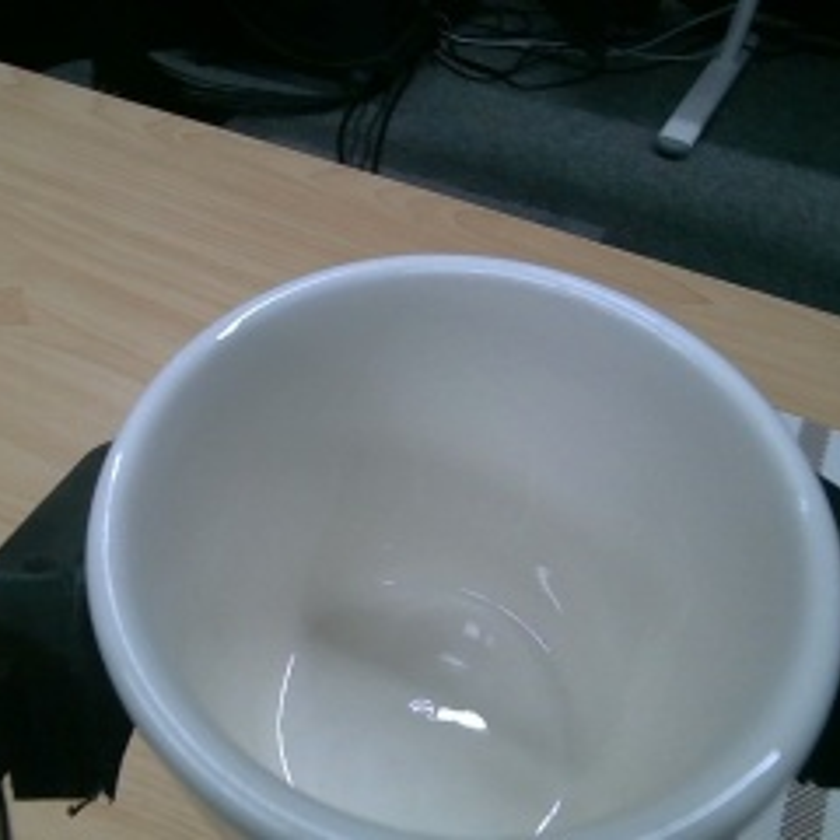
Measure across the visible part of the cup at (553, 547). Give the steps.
Physical span ≈ 6.8 cm
Endpoints: (89, 547), (838, 547)
Span in pixels = 838 − 89 = 749 px
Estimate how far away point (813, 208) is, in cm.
143.8
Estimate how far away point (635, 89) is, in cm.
170.1
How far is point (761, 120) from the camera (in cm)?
161.4
